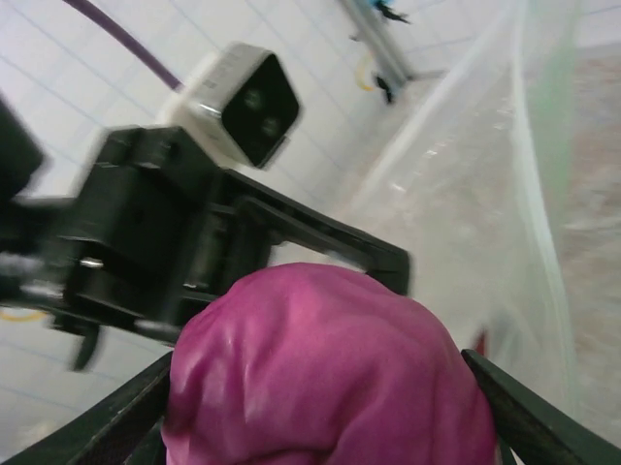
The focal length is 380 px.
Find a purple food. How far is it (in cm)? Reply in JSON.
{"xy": [330, 378], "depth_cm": 6.4}
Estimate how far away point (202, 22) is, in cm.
60.6
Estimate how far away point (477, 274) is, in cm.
41.9
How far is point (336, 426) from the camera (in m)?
0.062
